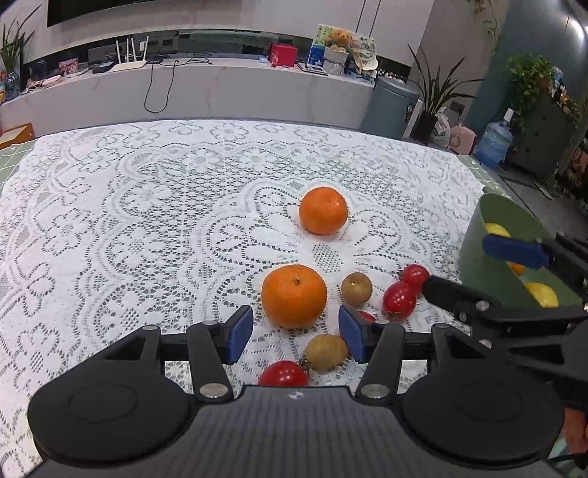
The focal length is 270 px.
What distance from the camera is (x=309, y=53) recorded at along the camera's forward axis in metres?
1.380

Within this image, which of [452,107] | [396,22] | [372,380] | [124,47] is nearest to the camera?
[372,380]

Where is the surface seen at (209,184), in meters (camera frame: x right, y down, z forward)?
(-0.099, -0.071, 0.299)

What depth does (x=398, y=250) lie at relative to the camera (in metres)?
0.284

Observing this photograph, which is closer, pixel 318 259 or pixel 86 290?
pixel 86 290

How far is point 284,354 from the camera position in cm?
18.6

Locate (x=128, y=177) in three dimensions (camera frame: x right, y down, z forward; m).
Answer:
(-0.203, -0.083, 0.282)

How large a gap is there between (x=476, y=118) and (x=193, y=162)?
259.8cm

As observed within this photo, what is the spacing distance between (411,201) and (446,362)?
33.3 centimetres

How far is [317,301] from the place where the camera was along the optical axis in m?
0.187

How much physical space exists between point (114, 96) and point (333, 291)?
1532mm

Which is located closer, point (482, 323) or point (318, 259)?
point (482, 323)

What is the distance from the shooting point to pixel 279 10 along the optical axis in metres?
1.137

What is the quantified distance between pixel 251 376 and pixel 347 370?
7.0cm

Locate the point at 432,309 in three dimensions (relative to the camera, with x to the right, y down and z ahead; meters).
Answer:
(0.134, 0.061, 0.239)

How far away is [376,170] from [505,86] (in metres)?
2.550

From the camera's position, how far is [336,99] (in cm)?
141.2

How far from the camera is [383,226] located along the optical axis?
30.9 cm

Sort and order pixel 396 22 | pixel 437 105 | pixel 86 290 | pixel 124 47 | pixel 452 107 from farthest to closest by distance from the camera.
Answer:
pixel 452 107 > pixel 437 105 > pixel 396 22 > pixel 124 47 > pixel 86 290

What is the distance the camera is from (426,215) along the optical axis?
1.133 ft

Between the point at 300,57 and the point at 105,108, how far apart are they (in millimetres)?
1201

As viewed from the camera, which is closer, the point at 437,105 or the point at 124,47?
the point at 124,47

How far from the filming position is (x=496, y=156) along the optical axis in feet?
5.917
